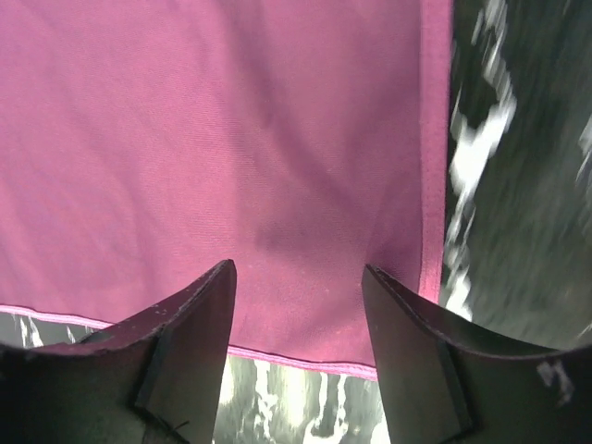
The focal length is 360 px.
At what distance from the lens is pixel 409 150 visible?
125 millimetres

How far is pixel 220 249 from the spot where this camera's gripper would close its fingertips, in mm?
42

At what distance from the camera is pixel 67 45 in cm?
15.4

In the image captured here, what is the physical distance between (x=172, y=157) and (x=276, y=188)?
5.0 cm

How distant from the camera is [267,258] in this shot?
0.537 feet

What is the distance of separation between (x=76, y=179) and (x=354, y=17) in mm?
158

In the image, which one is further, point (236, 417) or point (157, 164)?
point (236, 417)

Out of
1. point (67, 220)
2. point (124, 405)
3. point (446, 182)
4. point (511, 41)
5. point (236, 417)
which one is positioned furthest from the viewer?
point (236, 417)

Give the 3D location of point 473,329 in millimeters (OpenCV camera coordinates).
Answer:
(40, 24, 83)

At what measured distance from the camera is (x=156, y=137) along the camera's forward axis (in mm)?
158

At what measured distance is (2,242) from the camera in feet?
0.754

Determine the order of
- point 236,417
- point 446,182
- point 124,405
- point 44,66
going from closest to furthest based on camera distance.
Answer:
point 124,405
point 446,182
point 44,66
point 236,417

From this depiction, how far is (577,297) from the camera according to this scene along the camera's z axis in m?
0.128

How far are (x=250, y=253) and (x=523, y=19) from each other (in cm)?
12.9

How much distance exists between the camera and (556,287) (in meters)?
0.129

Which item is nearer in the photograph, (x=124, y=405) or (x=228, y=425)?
(x=124, y=405)

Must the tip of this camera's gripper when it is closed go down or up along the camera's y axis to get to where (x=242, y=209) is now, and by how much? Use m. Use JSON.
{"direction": "up", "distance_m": 0.027}

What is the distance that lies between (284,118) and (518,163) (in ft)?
0.266

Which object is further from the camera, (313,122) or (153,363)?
(313,122)

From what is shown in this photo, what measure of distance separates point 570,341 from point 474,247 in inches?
2.07

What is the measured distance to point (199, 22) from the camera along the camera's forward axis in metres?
0.131

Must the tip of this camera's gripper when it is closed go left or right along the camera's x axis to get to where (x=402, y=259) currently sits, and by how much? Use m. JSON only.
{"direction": "right", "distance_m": 0.042}

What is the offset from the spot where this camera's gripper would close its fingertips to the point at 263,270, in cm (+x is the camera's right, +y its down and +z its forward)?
(-1.5, 0.1, 1.8)

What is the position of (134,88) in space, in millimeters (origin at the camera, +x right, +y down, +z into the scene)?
(-70, -58, 152)

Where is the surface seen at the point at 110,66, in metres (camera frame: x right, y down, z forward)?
(-0.080, -0.067, 0.151)

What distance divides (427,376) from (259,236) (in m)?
0.100

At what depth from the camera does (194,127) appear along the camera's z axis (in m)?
0.149
